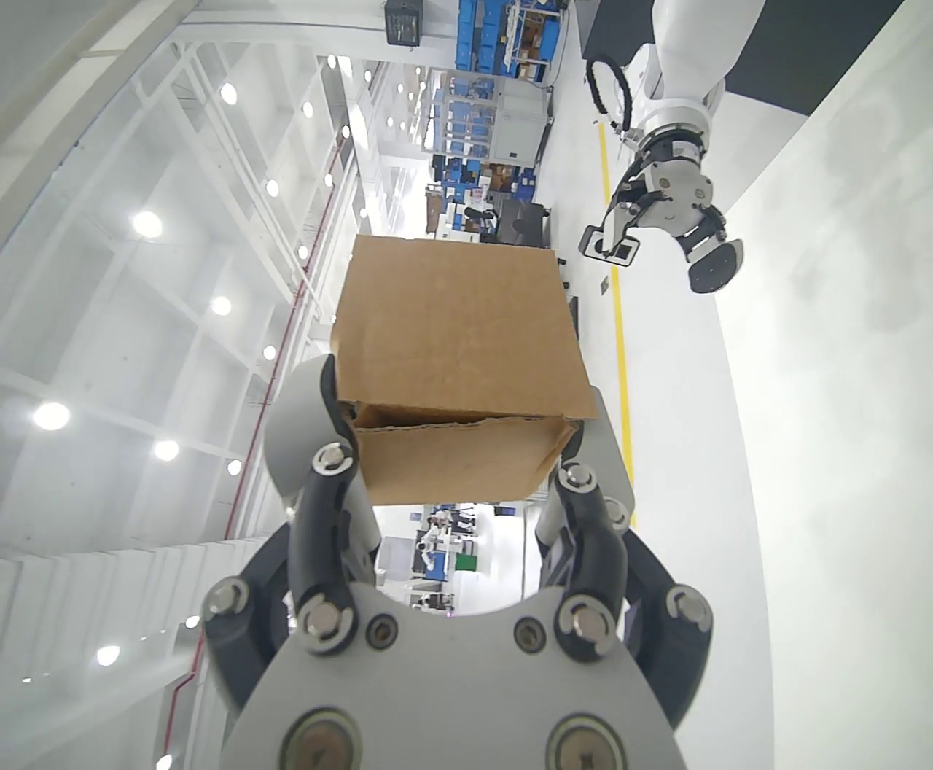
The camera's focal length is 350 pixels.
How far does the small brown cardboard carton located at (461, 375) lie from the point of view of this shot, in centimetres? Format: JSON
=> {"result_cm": 10.3}
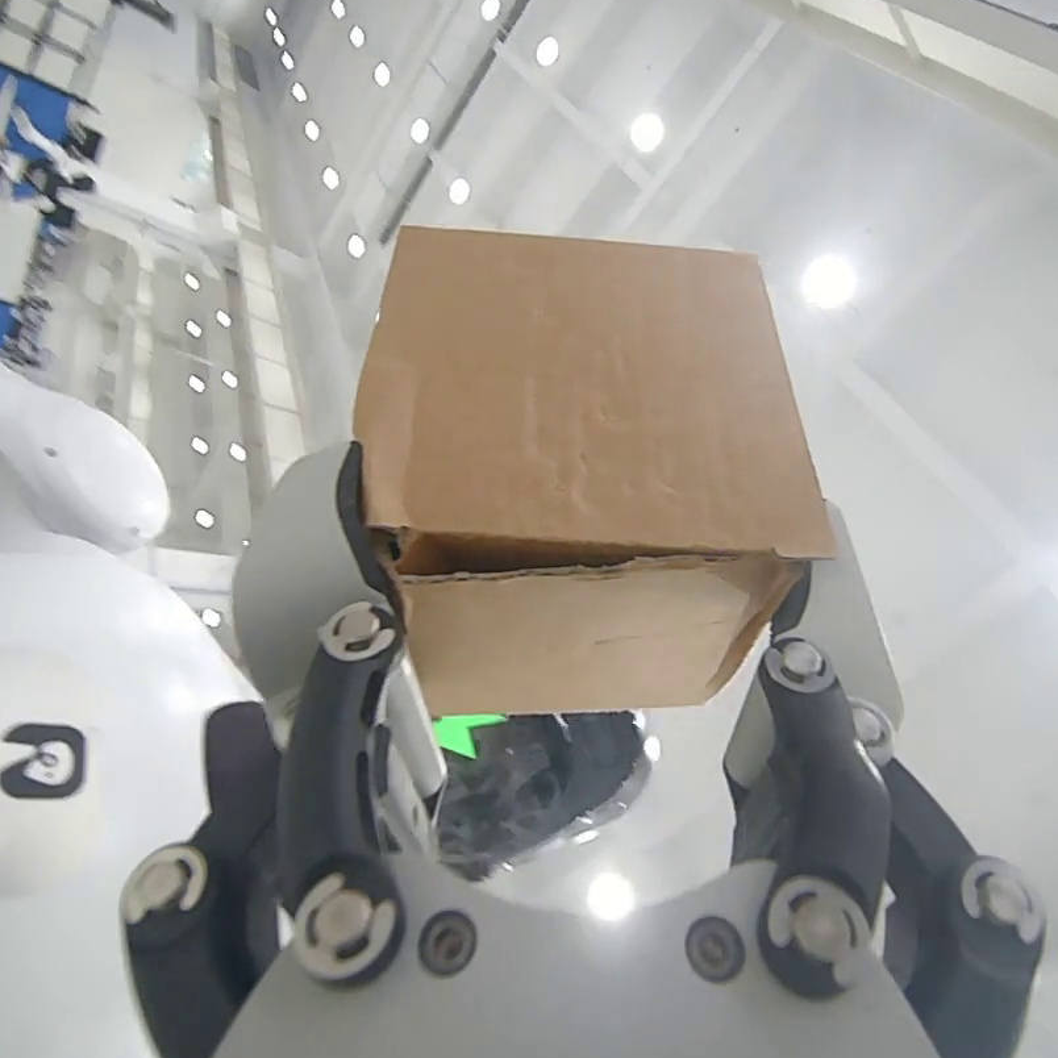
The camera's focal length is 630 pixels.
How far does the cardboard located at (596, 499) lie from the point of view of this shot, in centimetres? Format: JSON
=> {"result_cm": 10.3}
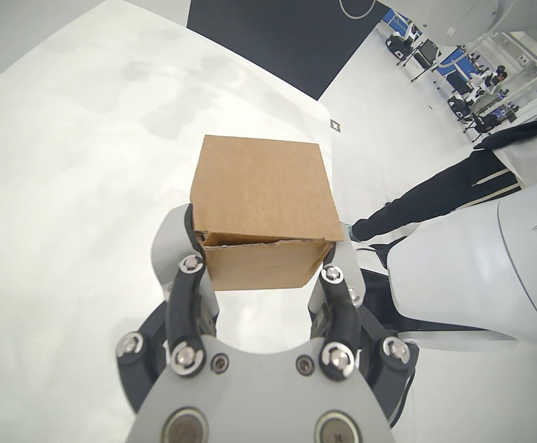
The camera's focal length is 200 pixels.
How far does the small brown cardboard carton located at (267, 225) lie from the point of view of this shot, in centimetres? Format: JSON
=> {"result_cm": 10.2}
